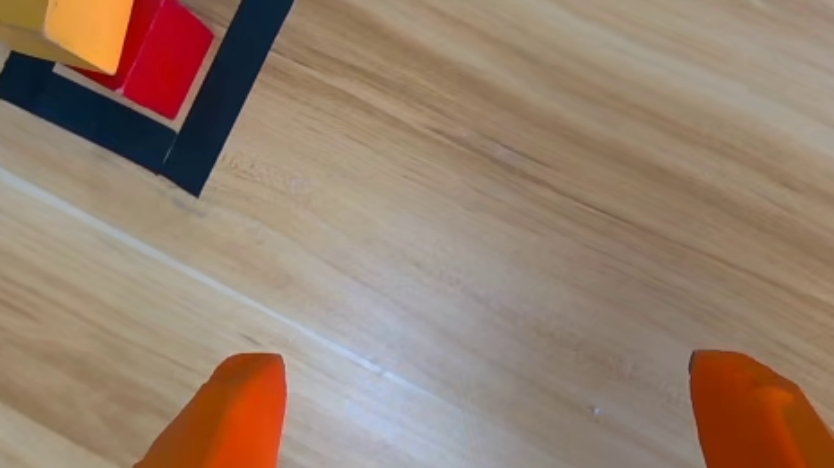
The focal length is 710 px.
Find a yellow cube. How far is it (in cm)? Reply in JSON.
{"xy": [60, 4], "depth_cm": 21.6}
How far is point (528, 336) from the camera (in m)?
0.29
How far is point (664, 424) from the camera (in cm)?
28.3
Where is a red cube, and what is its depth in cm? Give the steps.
Pixel: (167, 40)
Edge pixels: (125, 96), (177, 2)
Apparent size = sqrt((177 - 125)^2 + (96 - 2)^2) = 107 px
Real size ≈ 4.0 cm
Depth = focal length * real size / apparent size = 710 * 4.0 / 107 = 26.5 cm
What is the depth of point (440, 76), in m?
0.28
